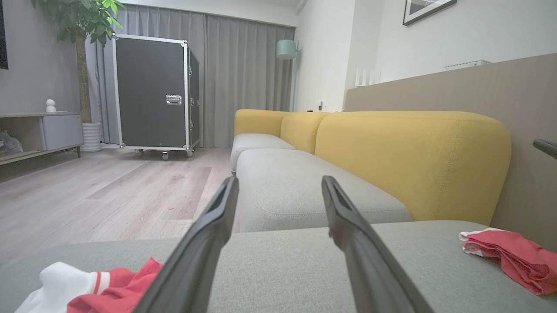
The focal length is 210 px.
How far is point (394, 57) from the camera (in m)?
1.677
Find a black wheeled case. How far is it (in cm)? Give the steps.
Position in the image: (152, 91)
Opposite edges: (156, 38), (156, 150)
Apparent span = 150 − 38 = 112 px
True span ≈ 116.4 cm
Distance from the camera = focal length × true span / apparent span = 210 × 116.4 / 112 = 218.2 cm
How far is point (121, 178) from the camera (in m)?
1.760
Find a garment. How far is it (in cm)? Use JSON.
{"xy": [100, 287], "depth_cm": 22.3}
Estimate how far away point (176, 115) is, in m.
2.325
